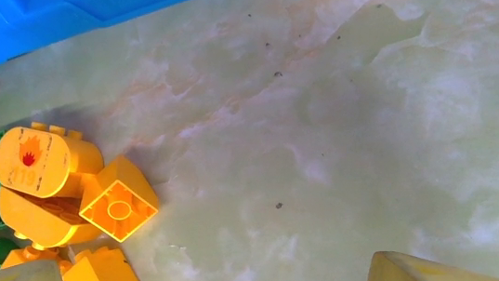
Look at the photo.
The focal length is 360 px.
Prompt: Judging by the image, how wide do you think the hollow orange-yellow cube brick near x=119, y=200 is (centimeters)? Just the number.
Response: 3.9

